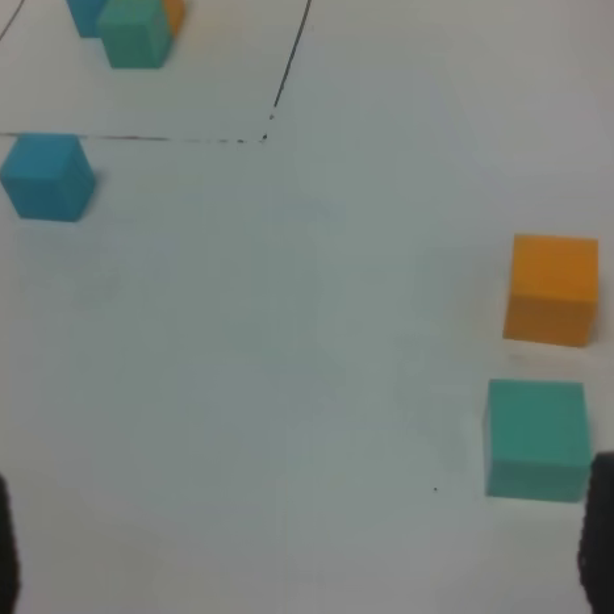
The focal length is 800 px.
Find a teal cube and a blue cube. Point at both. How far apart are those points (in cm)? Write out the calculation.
Teal cube: at (537, 439), depth ≈ 34.5 cm
Blue cube: at (46, 175), depth ≈ 48.1 cm
Offset across the image ≈ 28.1 cm
Depth offset = 48.1 − 34.5 = 13.6 cm
Distance = √(offset across the image² + depth offset²) = √(28.1² + 13.6²) = 31.2 cm
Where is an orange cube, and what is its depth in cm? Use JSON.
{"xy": [552, 287], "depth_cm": 39.0}
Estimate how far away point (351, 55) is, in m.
0.584
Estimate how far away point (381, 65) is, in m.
0.573
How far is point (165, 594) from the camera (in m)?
0.354
